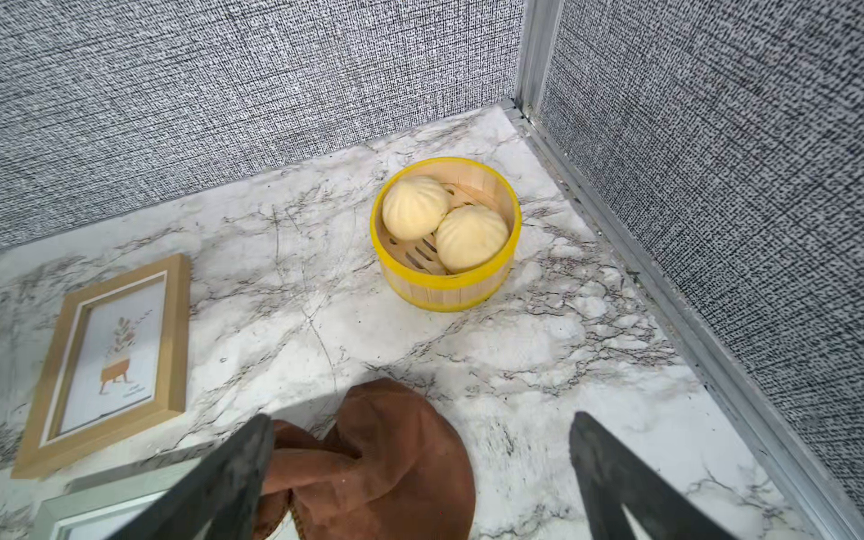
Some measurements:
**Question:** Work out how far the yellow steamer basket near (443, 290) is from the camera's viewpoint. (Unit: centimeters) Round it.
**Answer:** I'd say 29cm.

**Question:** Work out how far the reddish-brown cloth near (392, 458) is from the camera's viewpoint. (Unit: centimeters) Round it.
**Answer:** I'd say 23cm.

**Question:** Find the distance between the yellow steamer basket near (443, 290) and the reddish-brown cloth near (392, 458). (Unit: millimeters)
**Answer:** Just about 138mm.

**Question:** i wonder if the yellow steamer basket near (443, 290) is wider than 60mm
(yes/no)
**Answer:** Yes

